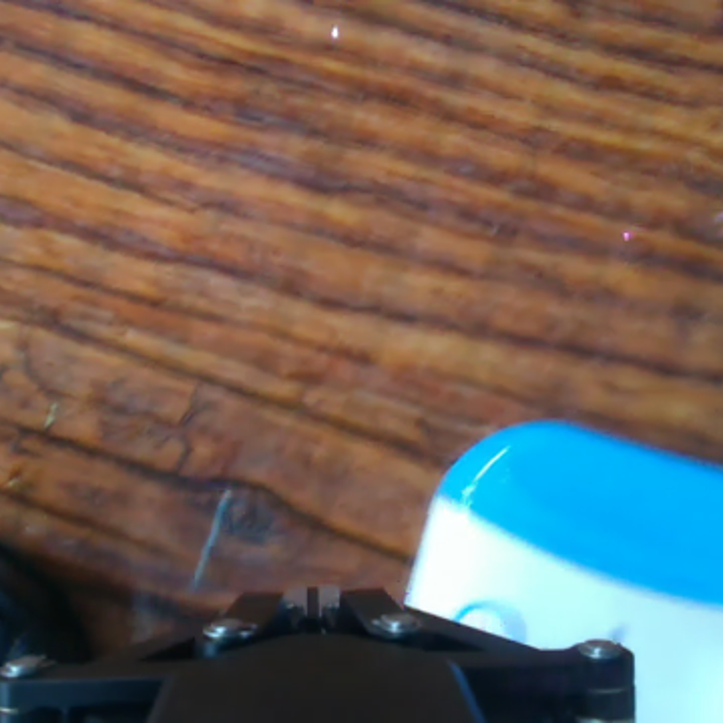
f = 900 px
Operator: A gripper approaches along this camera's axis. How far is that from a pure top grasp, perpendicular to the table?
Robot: 2 degrees
